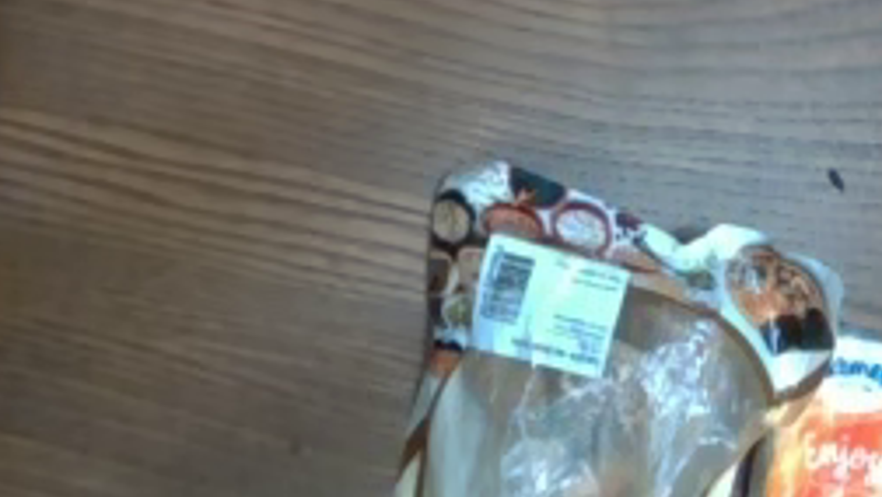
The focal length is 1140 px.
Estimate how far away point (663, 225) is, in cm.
41.2
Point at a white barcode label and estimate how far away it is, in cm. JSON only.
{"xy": [547, 302], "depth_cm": 37.8}
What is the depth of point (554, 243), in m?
0.391
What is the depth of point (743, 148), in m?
0.415
